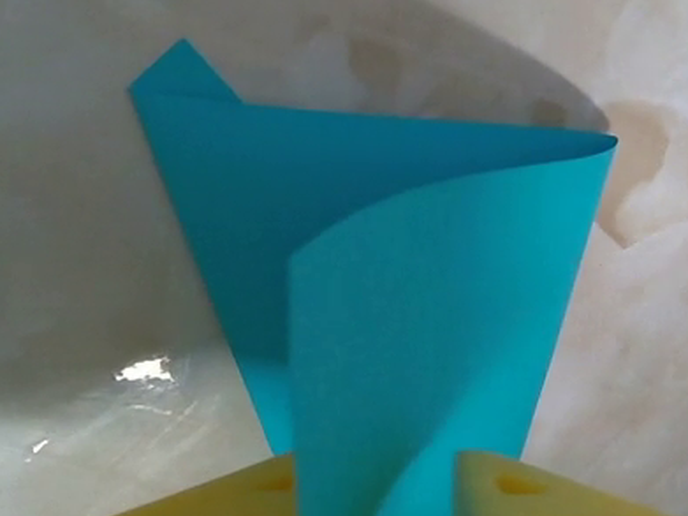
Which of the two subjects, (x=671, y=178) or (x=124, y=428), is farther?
(x=671, y=178)

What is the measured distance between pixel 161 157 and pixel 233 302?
0.080 feet

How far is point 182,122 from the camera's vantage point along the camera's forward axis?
0.088 metres

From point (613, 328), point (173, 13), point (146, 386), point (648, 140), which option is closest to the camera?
point (173, 13)

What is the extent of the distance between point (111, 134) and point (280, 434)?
5.8cm

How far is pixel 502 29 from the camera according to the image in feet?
0.343

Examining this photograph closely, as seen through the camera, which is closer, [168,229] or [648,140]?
[168,229]

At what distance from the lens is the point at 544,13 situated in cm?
10.7

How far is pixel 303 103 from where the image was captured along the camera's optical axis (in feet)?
0.315

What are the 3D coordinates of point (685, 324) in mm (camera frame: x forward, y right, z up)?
(167, 85, -17)

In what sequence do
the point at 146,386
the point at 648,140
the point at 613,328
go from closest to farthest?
the point at 146,386
the point at 648,140
the point at 613,328

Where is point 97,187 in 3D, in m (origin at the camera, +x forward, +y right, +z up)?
(0.089, -0.031, 0.009)

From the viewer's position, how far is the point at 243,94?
0.301 ft

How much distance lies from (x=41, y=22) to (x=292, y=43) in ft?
0.099

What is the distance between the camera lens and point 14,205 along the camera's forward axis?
86 mm

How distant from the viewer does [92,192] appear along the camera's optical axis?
0.089m

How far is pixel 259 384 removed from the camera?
113 millimetres

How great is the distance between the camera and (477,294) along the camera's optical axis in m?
0.108

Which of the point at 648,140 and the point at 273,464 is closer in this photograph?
the point at 273,464

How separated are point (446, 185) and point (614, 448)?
0.378 ft

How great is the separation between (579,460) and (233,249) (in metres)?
0.117

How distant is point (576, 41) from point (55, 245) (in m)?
0.086

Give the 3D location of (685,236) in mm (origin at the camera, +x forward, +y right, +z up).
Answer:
(151, 77, 5)
